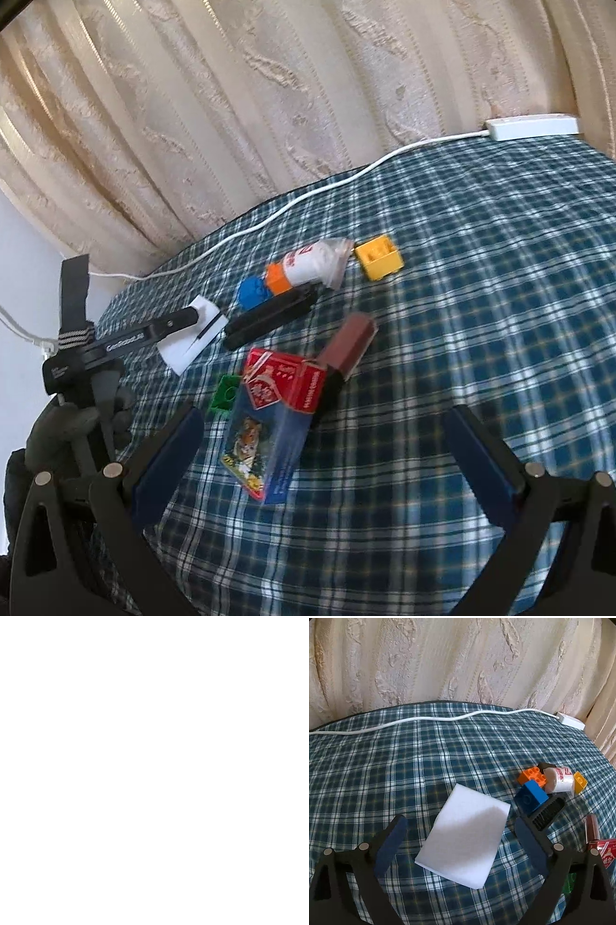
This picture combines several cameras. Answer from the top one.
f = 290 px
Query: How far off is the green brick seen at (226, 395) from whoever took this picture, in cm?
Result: 21.3
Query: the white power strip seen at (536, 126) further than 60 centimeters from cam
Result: no
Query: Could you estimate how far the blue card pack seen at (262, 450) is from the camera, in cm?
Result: 14.9
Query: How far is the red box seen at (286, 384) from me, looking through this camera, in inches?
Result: 6.2
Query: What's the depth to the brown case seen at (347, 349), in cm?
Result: 19.2
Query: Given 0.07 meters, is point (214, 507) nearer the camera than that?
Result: no
